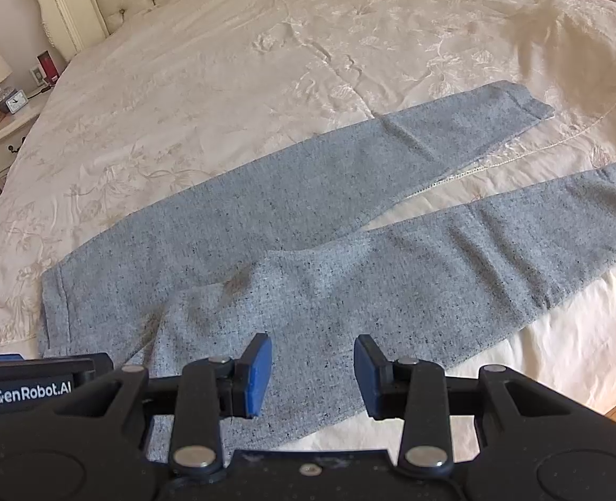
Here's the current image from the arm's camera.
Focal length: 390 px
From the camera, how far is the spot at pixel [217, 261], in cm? 46.2 centimeters
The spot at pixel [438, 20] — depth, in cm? 87.9 centimeters
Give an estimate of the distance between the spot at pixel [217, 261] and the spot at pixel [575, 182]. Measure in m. 0.480 meters
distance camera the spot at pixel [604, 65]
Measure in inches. 21.0 inches
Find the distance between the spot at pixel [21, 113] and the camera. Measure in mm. 1328 millimeters
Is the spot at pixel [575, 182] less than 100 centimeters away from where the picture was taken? Yep
